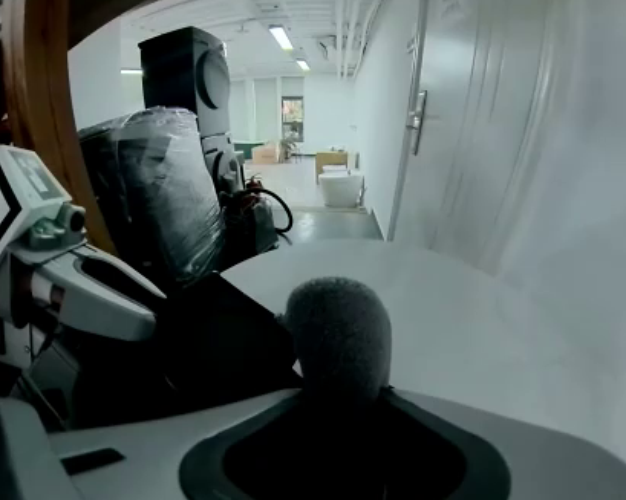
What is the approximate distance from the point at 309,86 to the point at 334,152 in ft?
7.51

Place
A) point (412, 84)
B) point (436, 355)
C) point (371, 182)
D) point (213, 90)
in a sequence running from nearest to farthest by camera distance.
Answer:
point (436, 355) → point (412, 84) → point (213, 90) → point (371, 182)

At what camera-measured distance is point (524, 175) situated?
1.229 feet

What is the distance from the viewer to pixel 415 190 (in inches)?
45.95

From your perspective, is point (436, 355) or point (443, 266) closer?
point (436, 355)

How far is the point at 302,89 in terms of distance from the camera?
5204mm

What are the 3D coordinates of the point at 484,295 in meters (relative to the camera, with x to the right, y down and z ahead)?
(0.249, 0.063, 0.276)

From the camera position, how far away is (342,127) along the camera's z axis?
5423 millimetres

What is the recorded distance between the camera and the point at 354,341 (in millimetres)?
82

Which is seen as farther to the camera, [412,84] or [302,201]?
[302,201]

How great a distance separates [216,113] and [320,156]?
9.596 feet

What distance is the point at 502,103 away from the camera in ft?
1.44

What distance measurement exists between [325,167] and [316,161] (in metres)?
0.33

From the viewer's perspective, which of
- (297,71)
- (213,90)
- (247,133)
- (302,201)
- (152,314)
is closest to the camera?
(152,314)

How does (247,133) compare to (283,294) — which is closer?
(283,294)

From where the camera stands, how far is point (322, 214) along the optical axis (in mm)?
2940

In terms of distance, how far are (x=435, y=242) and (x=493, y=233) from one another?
38.9 centimetres

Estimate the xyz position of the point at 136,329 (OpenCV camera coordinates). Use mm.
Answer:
(-133, 55, 148)

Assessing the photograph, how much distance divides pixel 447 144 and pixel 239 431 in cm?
101.9

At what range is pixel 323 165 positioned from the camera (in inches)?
176.15

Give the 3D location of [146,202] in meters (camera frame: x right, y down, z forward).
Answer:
(-0.741, -0.221, 0.934)

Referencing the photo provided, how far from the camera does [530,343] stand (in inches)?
7.76

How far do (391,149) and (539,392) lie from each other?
6.405ft
